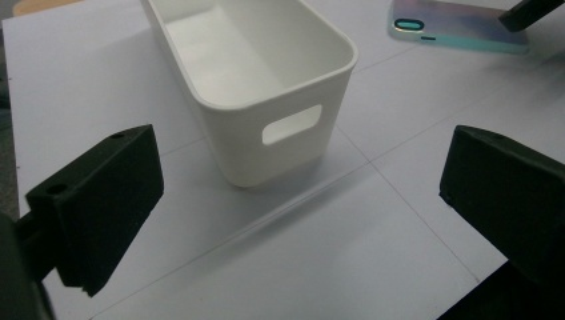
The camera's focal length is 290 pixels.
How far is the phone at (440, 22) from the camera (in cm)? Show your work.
Real size ~ 15.1 cm
Edges: (389, 16), (525, 34)
Size in pixels = sqrt((525 - 389)**2 + (34 - 16)**2) = 137 px
Distance = focal length * real size / size in pixels = 290 * 15.1 / 137 = 32.0 cm
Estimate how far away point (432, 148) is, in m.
0.244
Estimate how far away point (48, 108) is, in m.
0.270
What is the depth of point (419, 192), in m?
0.221
